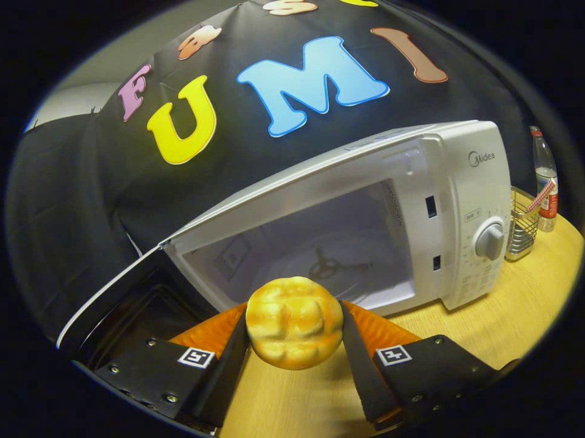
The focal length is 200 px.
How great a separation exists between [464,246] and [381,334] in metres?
0.12

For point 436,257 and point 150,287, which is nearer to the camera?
point 436,257

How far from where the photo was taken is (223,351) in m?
0.07

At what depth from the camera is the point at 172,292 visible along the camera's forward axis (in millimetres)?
212

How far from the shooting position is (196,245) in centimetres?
20.4

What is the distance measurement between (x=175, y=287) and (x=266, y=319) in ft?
0.62

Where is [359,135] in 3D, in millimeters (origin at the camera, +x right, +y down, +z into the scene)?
(165, -240, 439)

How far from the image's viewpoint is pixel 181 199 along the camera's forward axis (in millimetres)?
625

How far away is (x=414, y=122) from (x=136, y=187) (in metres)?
1.00

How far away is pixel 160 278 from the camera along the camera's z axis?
0.20 metres

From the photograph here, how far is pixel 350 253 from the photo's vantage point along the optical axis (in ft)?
1.12

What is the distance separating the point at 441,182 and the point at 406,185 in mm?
29

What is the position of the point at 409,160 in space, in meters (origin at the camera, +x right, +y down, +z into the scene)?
(0.085, -0.050, 0.123)

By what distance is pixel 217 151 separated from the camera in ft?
1.77

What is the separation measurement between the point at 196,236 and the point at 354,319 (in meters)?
0.18

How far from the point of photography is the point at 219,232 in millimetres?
188

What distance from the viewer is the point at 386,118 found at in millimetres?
400

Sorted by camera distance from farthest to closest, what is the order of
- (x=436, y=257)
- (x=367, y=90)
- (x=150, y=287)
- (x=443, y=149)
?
(x=367, y=90) > (x=150, y=287) > (x=436, y=257) > (x=443, y=149)

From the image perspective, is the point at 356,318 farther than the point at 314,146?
No

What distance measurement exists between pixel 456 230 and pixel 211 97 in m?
0.69

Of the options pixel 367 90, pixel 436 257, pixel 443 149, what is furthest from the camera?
pixel 367 90

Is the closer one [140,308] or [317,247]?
[140,308]

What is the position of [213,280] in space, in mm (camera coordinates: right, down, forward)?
(-112, 98, 254)
